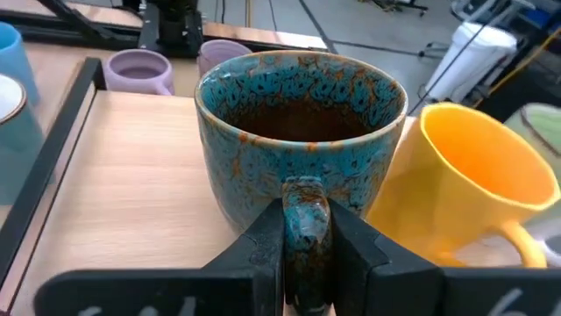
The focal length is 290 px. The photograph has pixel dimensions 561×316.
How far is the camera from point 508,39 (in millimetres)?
1973

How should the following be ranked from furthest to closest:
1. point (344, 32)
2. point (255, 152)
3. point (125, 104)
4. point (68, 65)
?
1. point (344, 32)
2. point (68, 65)
3. point (125, 104)
4. point (255, 152)

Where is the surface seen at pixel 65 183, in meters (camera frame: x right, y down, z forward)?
(-0.150, 0.017, 0.198)

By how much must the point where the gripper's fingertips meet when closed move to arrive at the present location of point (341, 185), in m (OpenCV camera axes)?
(0.014, -0.008, 0.002)

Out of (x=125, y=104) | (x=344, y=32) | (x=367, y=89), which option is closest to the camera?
(x=367, y=89)

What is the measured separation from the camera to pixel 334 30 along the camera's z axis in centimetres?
282.9

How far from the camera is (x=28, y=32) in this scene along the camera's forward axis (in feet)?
1.674

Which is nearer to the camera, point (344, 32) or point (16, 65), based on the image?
point (16, 65)

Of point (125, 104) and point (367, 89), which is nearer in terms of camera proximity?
point (367, 89)

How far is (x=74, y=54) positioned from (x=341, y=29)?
2.823 m

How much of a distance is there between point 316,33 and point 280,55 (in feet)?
9.323

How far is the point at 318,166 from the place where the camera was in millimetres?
104

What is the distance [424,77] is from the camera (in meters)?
2.599

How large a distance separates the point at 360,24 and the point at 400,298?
3.529m

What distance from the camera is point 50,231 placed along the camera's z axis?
0.177 metres

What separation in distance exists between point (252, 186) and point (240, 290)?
79 mm

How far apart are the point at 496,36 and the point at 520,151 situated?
242.6 centimetres

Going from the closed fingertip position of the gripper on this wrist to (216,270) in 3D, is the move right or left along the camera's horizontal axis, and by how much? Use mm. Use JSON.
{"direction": "left", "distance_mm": 18}

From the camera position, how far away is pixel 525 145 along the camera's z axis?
184 millimetres

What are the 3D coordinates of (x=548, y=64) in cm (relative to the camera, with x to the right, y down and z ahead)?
(158.6, -55.7, 164.8)

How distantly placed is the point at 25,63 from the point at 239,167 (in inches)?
17.57

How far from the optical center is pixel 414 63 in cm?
275.4

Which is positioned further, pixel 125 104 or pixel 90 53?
pixel 90 53

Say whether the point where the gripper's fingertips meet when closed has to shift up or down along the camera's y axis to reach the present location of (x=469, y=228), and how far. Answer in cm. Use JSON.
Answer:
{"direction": "down", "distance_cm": 2.2}

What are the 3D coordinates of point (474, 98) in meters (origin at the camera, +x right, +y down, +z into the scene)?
(1.512, -0.467, 2.158)

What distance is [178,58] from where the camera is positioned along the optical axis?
58.5 cm

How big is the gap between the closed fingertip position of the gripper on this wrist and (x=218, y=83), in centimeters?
7.9
